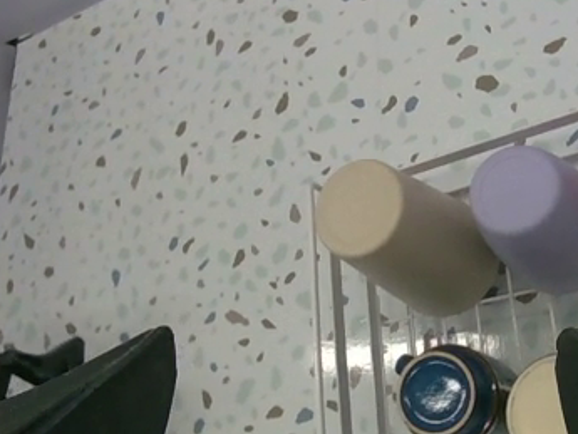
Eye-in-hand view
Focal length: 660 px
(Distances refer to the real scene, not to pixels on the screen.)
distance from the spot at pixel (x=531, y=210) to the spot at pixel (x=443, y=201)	7.5 cm
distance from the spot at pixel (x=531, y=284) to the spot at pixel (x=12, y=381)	47.8 cm
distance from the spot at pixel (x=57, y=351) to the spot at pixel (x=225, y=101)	30.8 cm
